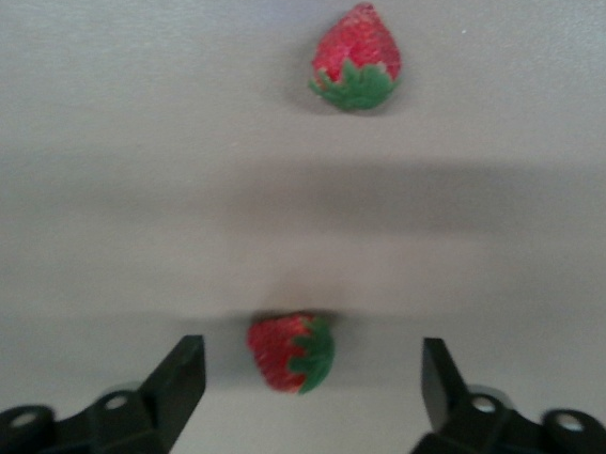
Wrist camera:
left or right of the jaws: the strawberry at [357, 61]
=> right
